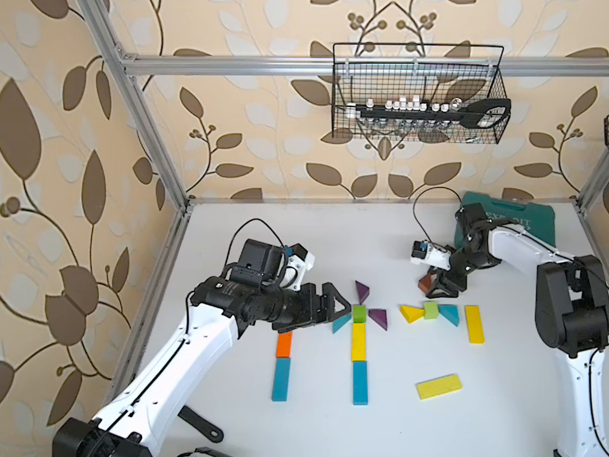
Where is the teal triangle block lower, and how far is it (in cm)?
(451, 313), 97.5 cm
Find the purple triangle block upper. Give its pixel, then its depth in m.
(378, 315), 0.981 m
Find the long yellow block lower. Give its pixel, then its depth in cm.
(440, 386), 88.6 cm
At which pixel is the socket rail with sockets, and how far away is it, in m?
(412, 113), 0.835 m
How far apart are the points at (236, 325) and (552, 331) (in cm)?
45.0
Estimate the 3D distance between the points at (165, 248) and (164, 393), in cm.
81.9
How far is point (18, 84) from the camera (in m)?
0.686
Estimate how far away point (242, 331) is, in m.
0.576
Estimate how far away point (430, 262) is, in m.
0.942
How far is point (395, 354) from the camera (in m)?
0.937
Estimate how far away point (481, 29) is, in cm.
88.9
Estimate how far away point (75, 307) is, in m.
0.823
